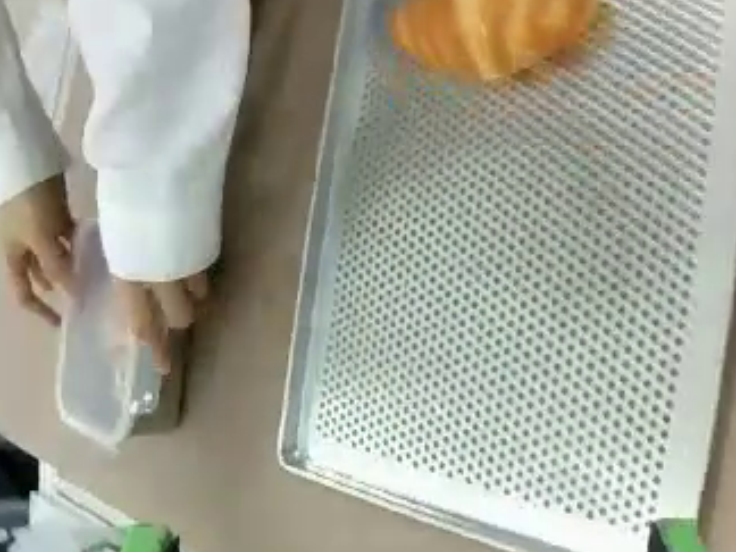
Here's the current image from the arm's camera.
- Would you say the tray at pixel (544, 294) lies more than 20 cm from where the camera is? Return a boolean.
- True
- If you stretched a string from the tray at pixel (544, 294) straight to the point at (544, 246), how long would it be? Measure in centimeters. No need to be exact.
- 3 cm.
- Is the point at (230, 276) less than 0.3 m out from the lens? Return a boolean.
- False
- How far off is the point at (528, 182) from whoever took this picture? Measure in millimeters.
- 476 mm.
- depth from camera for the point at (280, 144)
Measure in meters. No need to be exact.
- 0.64 m.
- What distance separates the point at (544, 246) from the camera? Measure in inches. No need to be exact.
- 18 in.
